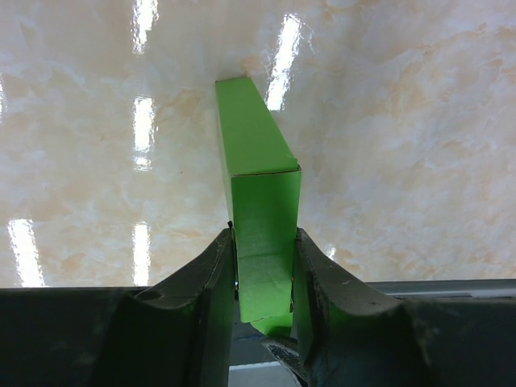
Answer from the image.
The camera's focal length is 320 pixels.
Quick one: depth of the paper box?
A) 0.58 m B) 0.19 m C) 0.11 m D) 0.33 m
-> C)
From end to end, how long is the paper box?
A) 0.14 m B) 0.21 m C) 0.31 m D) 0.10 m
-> A)
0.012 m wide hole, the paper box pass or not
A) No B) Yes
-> A)
